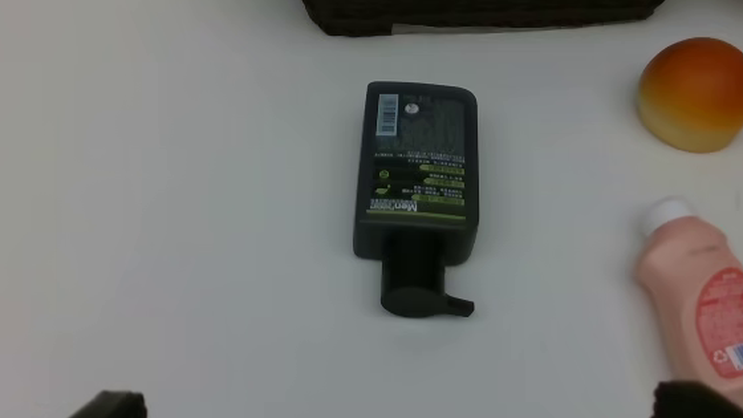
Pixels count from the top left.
Q: After a horizontal flip of the image, would the dark green pump bottle at pixel (417,179) sit on the right side of the small pink bottle at pixel (719,309)?
A: yes
Q: Which side of the small pink bottle at pixel (719,309), left or right in the camera view, faces away from the dark green pump bottle at pixel (417,179)?
A: right
